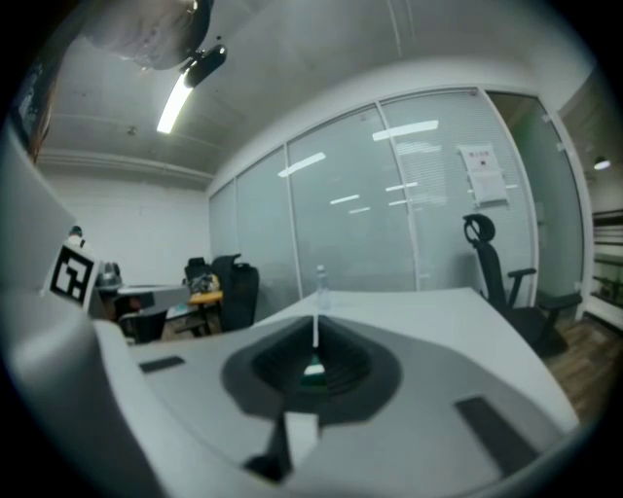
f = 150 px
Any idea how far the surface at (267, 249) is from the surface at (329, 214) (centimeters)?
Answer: 90
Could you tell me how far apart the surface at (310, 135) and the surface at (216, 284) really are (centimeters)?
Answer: 187
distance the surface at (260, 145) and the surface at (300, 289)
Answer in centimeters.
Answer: 201
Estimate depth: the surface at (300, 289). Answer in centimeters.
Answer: 150
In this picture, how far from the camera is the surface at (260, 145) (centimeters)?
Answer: 177
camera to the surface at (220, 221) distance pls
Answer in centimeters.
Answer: 235
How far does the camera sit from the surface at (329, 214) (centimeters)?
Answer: 131
